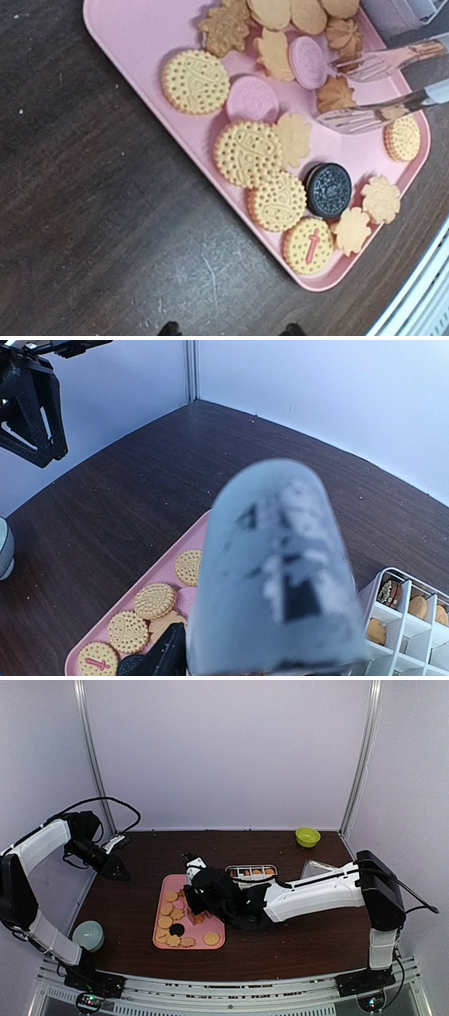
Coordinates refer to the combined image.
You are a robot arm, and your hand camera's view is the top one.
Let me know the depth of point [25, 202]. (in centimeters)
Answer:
about 21.2 centimeters
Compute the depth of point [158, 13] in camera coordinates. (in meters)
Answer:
about 0.242 meters
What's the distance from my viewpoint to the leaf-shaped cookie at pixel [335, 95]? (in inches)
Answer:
about 11.3 inches
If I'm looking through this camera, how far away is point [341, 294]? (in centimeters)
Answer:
about 31.0 centimeters
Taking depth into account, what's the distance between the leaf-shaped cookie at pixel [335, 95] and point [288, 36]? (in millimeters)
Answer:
about 63 millimeters
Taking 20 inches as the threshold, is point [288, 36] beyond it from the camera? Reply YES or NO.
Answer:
NO
